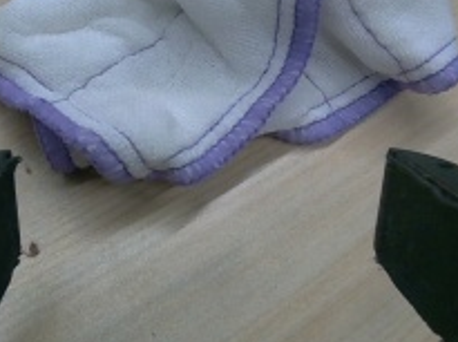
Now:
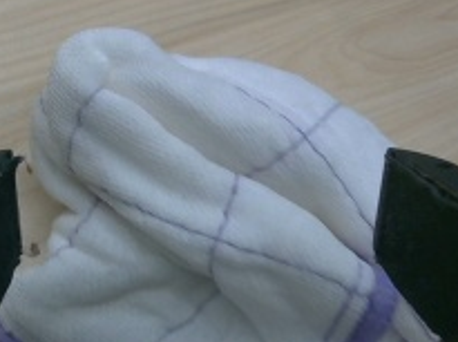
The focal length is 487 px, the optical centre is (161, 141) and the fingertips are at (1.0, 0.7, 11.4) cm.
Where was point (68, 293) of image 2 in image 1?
[34, 17]
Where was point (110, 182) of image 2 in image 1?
out of view
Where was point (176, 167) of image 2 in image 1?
out of view
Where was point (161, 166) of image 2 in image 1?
out of view
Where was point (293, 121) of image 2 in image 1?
out of view
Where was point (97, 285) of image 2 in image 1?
[60, 7]
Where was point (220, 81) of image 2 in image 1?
out of view
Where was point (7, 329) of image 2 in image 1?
out of view
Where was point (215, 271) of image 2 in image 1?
out of view
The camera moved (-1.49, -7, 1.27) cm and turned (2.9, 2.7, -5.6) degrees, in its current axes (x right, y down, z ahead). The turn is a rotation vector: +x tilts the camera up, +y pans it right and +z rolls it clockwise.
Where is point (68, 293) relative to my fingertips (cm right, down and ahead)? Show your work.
In image 1: (34, 17)
Lens distortion: small
With the camera's turn undone = (34, 17) rotated by (-2.9, -2.7, 5.6) degrees = (23, 29)
Parallax in y = 29 - 293 = -264 px
Pixels from centre = 29 - 141 = -112 px
Depth = (focal length × move down - pixels from centre × move ahead) / parallax = (487 × (-7) - (-112) × 1.27) / (-264) = (-3409 - (-142.24)) / (-264) = -3266.76 / (-264) = 12.4 cm
Right of the camera = (x - centre x) × depth / focal length = (68 - 161) × 12.4 / 487 = -2.4 cm
Down from the camera = (y - centre y) × depth / focal length = (293 - 141) × 12.4 / 487 = 3.9 cm
Offset = (right, down, depth) - fingertips = (-2.4, 3.9, 12.4) - (1.0, 0.7, 11.4) = (-3.4, 3.2, 1.0) cm
Is that point where the fingertips would close? no
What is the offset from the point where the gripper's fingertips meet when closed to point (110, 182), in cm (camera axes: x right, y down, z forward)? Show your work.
In image 1: out of view, so can't triangulate
Depth ≈ 12.4 cm
Right of the camera = (x - centre x) × depth / focal length = (110 - 161) × 12.4 / 487 = -1.3 cm
Down from the camera = (y - centre y) × depth / focal length = (182 - 141) × 12.4 / 487 = 1.0 cm
Offset = (right, down, depth) - fingertips = (-1.3, 1.0, 12.4) - (1.0, 0.7, 11.4) = (-2.3, 0.3, 1.0) cm
Is that point where the fingertips would close? maybe
